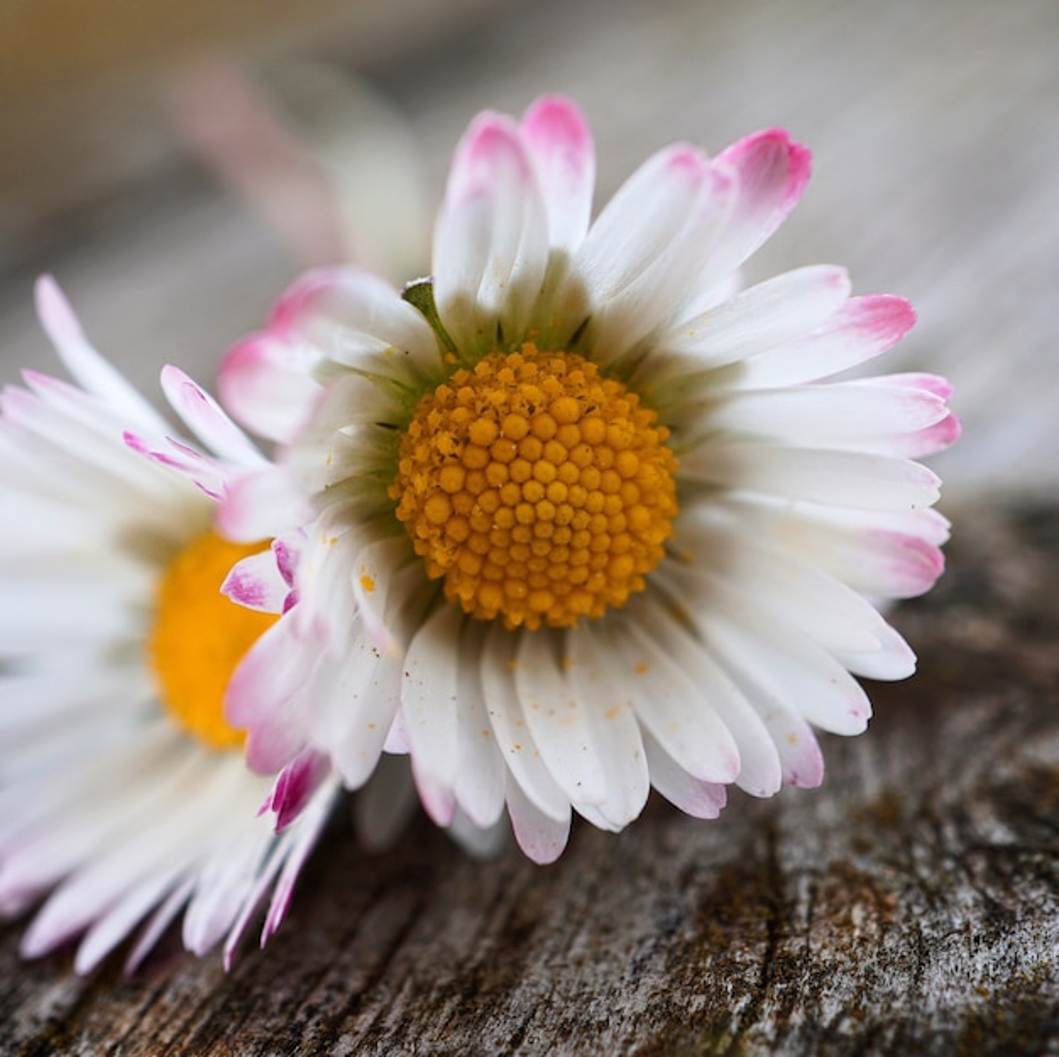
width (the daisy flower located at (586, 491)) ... 21 mm
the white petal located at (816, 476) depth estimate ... 48 mm
